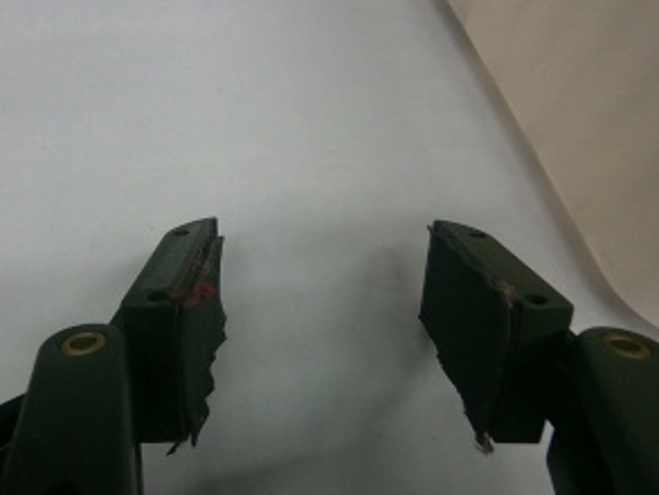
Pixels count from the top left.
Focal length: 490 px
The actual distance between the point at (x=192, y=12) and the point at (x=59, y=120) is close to 2.4 inches.
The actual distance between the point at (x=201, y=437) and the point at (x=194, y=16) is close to 5.4 inches.
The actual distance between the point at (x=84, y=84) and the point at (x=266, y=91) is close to 2.2 inches.
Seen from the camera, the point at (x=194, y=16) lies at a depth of 6.4 inches.
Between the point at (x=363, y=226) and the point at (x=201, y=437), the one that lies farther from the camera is the point at (x=363, y=226).
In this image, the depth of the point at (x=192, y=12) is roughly 6.5 inches.
